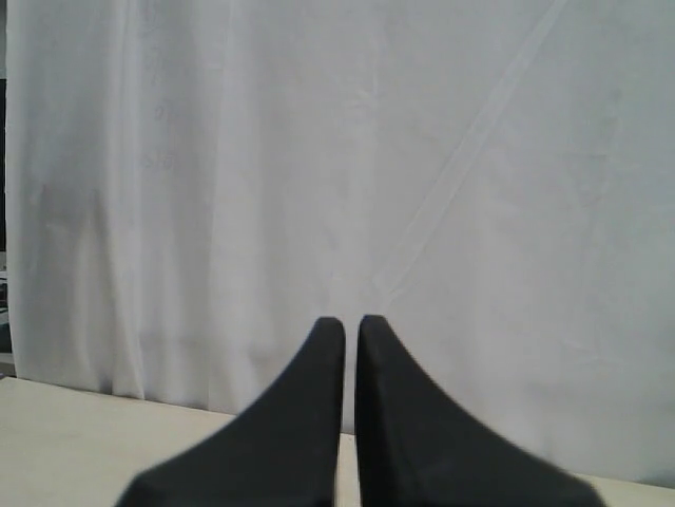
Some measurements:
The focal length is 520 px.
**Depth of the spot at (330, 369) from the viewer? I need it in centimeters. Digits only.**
9.0

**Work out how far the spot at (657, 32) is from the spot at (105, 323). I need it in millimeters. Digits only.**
862

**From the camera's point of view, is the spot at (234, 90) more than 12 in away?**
Yep.

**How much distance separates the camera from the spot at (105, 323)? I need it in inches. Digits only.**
33.6

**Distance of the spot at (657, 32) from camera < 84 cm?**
Yep.

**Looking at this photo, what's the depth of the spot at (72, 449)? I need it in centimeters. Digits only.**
75.1

